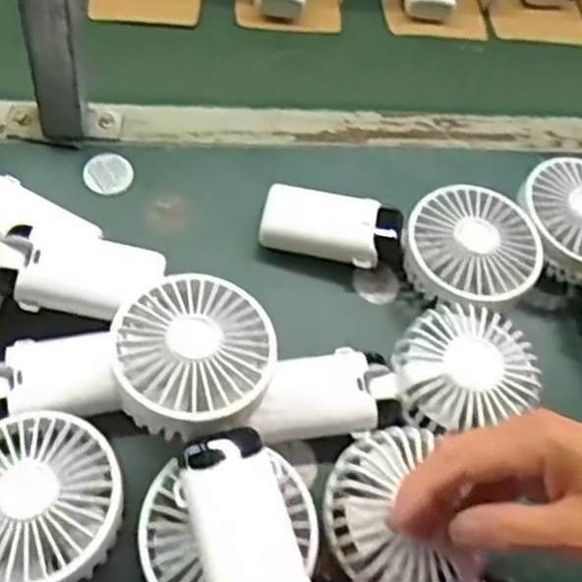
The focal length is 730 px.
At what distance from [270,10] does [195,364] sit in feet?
1.16

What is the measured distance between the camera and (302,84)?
2.018ft

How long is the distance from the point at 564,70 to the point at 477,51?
84 mm

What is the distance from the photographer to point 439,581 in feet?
1.30

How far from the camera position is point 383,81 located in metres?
0.63

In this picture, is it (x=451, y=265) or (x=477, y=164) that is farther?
(x=477, y=164)

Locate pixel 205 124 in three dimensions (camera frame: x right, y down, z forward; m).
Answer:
(-0.065, -0.127, 0.542)

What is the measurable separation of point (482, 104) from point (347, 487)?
39.0cm

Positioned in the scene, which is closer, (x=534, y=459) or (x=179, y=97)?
(x=534, y=459)

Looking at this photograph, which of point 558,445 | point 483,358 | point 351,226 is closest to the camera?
point 558,445

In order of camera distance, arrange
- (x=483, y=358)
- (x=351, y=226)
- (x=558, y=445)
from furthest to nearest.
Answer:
(x=351, y=226) > (x=483, y=358) > (x=558, y=445)

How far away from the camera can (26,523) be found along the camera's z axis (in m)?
0.37

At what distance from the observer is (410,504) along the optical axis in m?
0.36

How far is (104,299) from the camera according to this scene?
42.5 cm

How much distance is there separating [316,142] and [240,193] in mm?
77

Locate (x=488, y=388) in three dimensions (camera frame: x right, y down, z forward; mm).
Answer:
(112, 54, 429)

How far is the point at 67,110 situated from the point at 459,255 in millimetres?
281

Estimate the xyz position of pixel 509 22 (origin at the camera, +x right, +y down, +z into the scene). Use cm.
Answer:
(20.4, -25.1, 65.7)

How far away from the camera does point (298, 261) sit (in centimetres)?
50.1

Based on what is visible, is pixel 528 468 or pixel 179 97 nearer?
pixel 528 468

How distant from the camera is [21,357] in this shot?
16.53 inches

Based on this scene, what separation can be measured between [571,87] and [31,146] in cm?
47.2

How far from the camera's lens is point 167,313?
1.331ft
